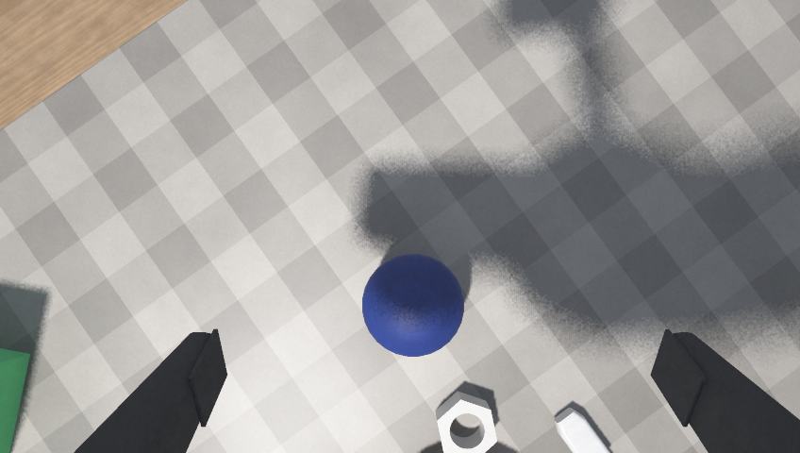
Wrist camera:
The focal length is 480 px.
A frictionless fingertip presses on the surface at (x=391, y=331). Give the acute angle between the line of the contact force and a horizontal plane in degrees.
54
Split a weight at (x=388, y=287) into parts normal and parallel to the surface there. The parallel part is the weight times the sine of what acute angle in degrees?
39
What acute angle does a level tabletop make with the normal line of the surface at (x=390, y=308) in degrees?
65
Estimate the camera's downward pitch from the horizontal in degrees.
88
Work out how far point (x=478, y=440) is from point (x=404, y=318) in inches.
3.2
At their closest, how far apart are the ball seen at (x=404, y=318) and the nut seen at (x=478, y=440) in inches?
1.1
